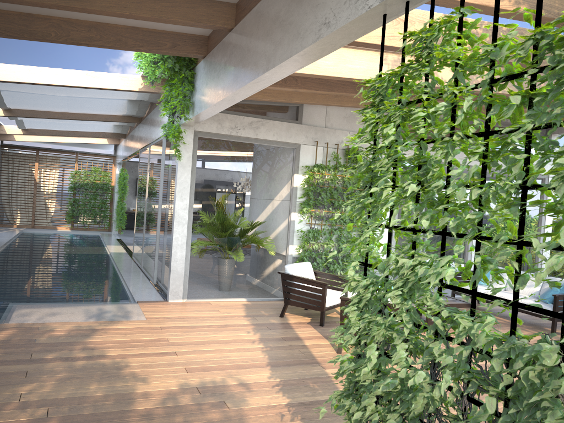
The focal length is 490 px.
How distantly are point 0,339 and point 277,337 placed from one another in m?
3.01

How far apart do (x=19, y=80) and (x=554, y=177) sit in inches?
321

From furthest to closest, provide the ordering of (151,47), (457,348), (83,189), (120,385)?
(83,189), (151,47), (120,385), (457,348)

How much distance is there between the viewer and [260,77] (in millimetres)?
4258

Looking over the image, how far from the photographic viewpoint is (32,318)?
236 inches

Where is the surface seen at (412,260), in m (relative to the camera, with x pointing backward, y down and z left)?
(-2.22, 0.22, -0.59)

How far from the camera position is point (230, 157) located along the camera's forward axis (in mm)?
7804

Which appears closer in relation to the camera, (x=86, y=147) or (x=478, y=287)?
(x=478, y=287)

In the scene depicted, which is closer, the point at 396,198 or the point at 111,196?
the point at 396,198

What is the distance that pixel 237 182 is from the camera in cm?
787

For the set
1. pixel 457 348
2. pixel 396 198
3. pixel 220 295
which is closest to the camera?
pixel 457 348

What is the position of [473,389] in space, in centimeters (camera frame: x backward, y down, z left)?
(-193, 70, -76)

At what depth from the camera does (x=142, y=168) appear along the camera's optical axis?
11.6m

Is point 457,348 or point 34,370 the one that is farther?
point 34,370

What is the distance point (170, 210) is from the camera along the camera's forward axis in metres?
8.32

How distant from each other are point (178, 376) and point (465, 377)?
3125 millimetres

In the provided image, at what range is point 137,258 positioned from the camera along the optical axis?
37.5ft

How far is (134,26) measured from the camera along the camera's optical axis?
5831 mm

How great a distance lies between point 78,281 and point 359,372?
7.83 metres

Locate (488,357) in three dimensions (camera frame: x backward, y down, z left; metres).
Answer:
(-1.88, 0.56, -0.80)

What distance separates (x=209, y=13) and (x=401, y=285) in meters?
3.85

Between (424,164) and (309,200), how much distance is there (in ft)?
19.4

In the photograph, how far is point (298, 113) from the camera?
8192mm
